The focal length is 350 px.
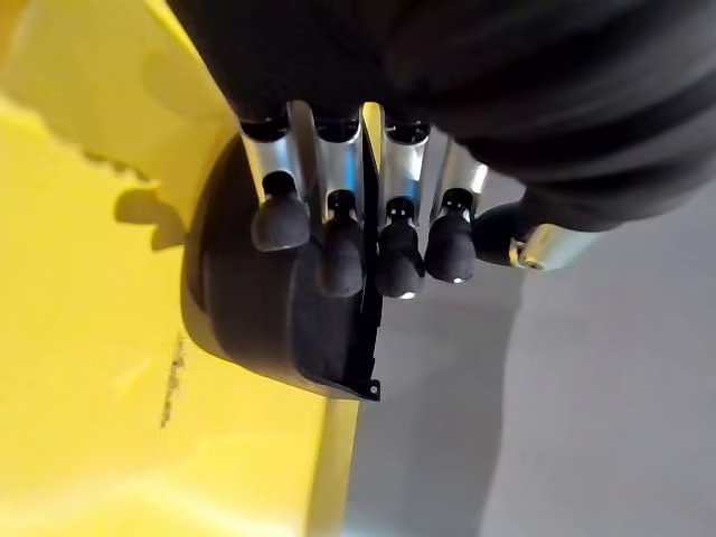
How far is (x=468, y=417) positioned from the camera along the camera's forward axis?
713 mm

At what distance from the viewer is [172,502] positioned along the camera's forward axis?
0.494 feet

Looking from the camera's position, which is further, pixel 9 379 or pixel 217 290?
pixel 217 290

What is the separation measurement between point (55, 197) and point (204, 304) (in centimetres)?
6.6

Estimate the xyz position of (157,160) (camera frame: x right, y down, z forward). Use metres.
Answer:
(-0.073, -0.045, 0.124)

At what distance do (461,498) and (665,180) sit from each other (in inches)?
31.70

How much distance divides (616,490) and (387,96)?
2.703 feet

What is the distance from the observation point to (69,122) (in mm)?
97

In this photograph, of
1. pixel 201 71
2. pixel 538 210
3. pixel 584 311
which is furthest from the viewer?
pixel 584 311

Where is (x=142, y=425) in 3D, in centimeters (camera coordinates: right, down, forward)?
(-8.3, 5.2, 13.1)

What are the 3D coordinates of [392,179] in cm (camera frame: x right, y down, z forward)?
(0.9, -3.7, 11.8)

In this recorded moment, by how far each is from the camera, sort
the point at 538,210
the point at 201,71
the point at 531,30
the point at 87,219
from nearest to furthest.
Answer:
the point at 531,30 < the point at 538,210 < the point at 87,219 < the point at 201,71

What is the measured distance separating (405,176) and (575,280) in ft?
2.249

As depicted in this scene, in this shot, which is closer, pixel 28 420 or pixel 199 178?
pixel 28 420

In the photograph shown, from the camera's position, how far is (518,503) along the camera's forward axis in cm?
68.1

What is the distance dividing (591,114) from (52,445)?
0.150 meters

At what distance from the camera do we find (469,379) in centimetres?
71.6

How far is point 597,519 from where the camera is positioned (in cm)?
63.2

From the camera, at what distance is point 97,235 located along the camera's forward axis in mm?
108

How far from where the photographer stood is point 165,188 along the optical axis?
12.8 cm

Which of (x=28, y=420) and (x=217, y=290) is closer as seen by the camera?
(x=28, y=420)

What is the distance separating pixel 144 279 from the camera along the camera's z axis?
12.5 cm

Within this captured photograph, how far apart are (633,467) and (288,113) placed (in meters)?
0.821
